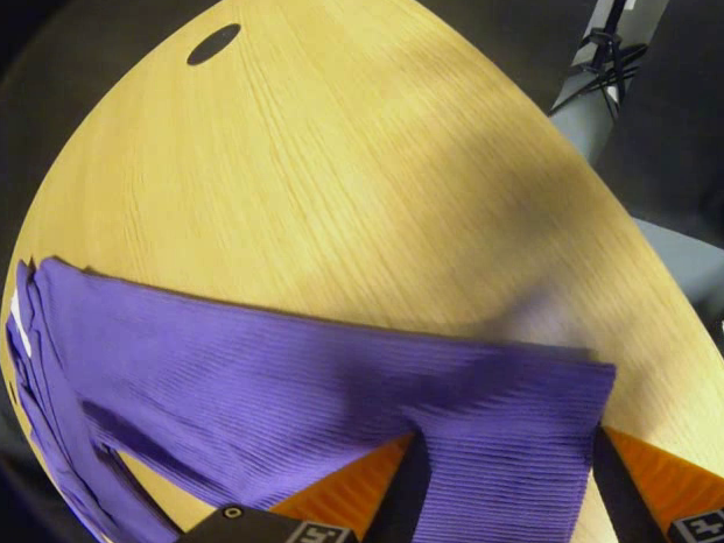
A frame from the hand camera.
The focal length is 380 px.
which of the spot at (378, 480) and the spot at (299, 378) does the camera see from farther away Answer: The spot at (299, 378).
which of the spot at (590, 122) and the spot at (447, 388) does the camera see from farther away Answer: The spot at (590, 122).
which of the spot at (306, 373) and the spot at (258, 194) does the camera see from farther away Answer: The spot at (258, 194).
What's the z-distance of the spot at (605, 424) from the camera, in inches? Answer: Approximately 4.2 inches.
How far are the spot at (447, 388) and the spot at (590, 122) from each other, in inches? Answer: Approximately 36.6 inches.
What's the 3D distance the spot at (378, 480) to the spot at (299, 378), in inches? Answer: Approximately 2.5 inches.
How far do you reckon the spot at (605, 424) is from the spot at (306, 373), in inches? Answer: Approximately 4.8 inches.
